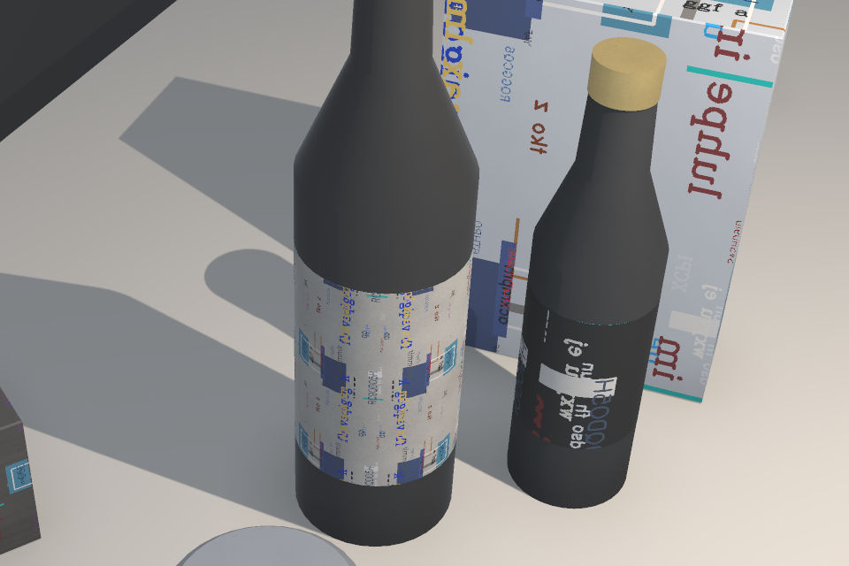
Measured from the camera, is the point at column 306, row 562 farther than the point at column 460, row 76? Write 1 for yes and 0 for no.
0
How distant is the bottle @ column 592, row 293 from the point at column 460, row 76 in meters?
0.138 metres
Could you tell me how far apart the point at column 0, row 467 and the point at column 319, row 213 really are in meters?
0.188 metres
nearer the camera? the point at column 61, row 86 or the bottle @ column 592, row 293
the bottle @ column 592, row 293
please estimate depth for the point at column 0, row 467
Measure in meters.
0.641 metres
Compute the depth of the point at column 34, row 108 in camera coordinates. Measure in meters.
1.273 metres
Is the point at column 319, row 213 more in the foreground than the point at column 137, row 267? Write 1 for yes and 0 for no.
1
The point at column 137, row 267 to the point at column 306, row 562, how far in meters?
0.351 metres
